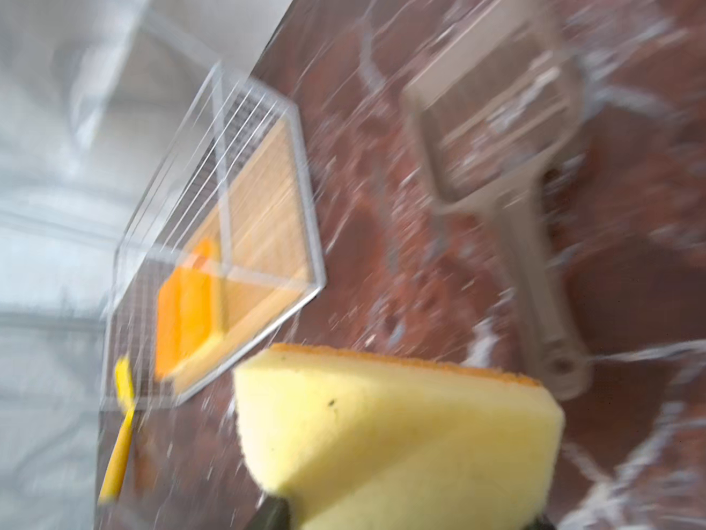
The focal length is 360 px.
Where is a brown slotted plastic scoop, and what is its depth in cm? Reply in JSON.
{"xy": [494, 99], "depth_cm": 21.5}
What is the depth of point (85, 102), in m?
0.49
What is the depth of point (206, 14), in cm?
44.6
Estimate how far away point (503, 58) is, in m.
0.21
